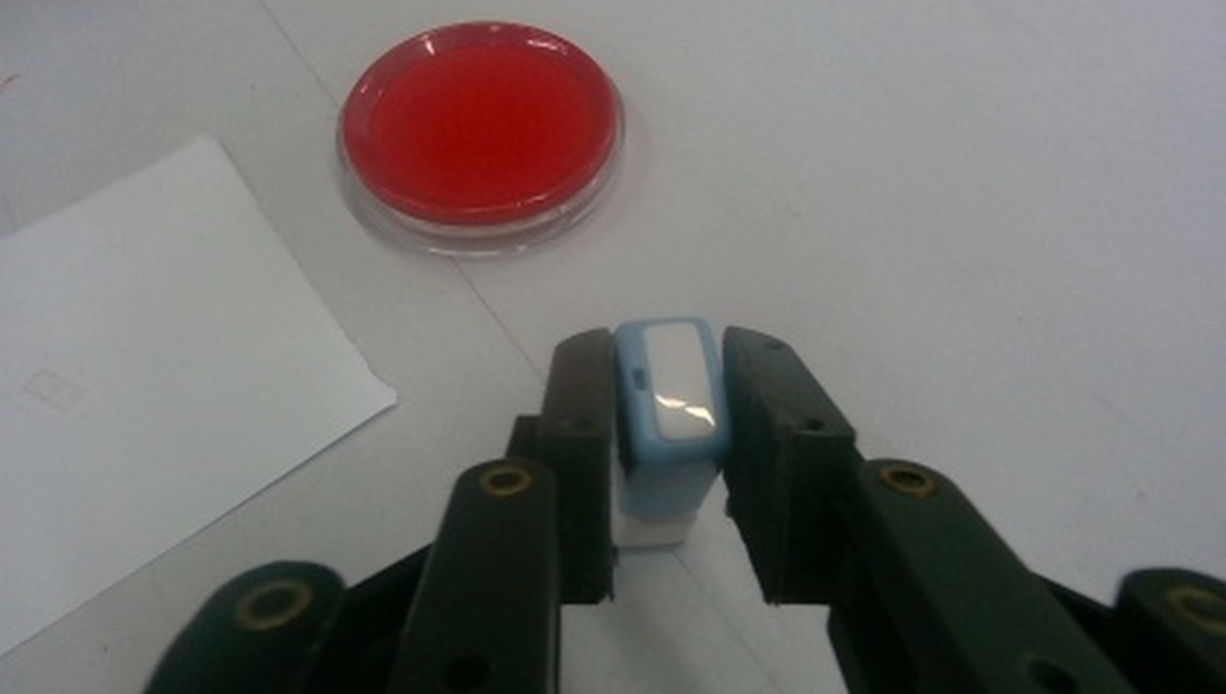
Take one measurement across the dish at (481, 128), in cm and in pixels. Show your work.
True size ≈ 7.6 cm
Opposite edges: (342, 131), (620, 131)
Size in pixels = 620 - 342 = 278 px
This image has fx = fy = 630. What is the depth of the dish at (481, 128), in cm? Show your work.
Depth = focal length · true size / size in pixels = 630 · 7.6 / 278 = 17.2 cm
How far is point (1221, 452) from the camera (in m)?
0.15
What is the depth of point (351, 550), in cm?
13.5
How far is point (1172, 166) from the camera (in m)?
0.19
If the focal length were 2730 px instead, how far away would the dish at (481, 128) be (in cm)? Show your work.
Depth = focal length · true size / size in pixels = 2730 · 7.6 / 278 = 74.6 cm
